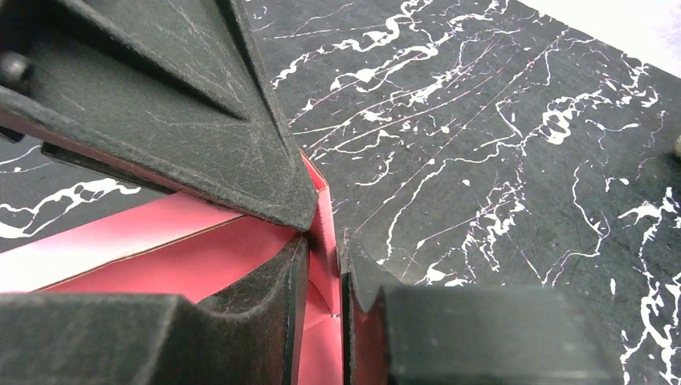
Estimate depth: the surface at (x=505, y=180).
238 millimetres
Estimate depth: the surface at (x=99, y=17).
68 millimetres
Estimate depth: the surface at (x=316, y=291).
167 millimetres
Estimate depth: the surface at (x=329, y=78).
276 millimetres
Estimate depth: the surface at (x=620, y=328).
187 millimetres
